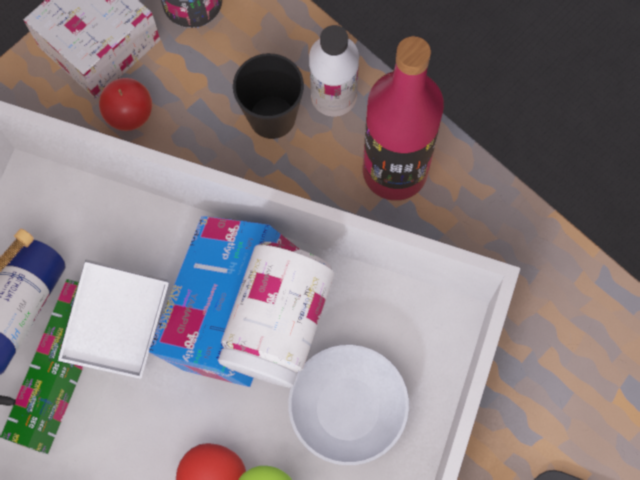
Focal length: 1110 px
> how far away is the box at 45,384 from the tray at 113,319
0.10 m
> distance from camera to the tray at 113,319?
1.17 m
> What is the depth value of the bottle at 334,72?
1.20 m
